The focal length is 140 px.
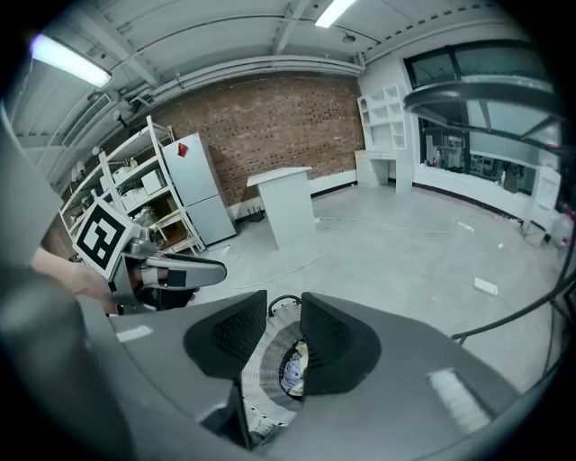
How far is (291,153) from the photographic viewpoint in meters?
2.260

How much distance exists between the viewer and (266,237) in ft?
5.657

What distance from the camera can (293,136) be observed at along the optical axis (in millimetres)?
2146

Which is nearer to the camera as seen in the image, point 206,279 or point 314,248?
point 206,279

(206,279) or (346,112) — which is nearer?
(206,279)

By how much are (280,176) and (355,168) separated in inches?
95.59

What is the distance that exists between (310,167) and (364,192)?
1702 millimetres

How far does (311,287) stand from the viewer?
36.21 inches

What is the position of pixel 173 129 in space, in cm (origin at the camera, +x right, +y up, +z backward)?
(-178.8, 156.2, -151.6)

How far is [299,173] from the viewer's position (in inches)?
45.39

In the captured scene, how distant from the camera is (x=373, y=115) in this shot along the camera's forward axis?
193.4 cm

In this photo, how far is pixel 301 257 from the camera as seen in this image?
123.8 cm

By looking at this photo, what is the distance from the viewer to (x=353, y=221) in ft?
5.002

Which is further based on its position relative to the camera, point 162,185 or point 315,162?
point 315,162

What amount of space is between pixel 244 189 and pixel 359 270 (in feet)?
6.917

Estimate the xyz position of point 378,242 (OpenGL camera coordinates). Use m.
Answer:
(0.860, -0.146, -1.107)

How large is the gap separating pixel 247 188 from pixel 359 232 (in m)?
1.885
